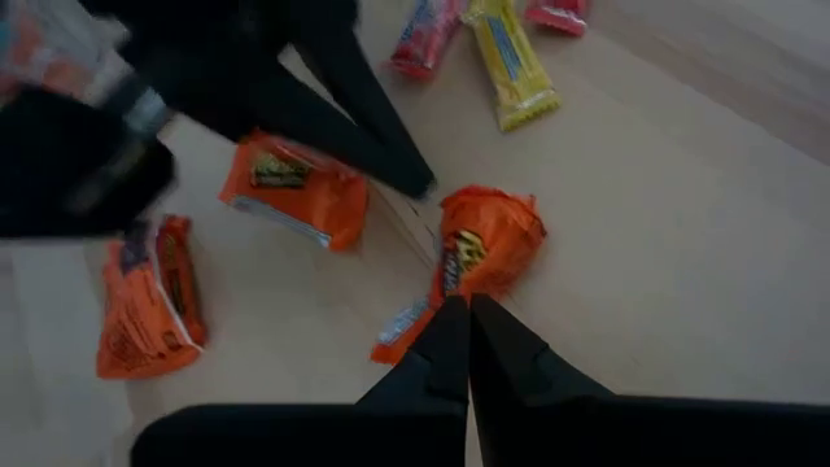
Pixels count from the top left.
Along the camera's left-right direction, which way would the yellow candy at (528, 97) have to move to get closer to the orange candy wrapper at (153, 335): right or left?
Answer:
left
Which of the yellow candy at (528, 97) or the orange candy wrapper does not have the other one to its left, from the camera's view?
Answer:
the orange candy wrapper
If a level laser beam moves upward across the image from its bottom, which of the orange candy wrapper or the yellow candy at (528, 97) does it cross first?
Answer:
the orange candy wrapper
